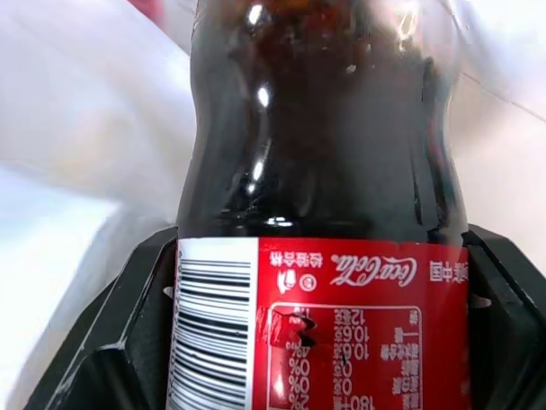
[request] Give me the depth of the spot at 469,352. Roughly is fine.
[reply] about 7 centimetres
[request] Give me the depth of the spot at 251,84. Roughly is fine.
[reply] about 7 centimetres
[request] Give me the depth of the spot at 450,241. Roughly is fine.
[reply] about 7 centimetres
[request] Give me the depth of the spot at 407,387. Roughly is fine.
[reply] about 6 centimetres
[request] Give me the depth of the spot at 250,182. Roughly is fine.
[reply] about 6 centimetres
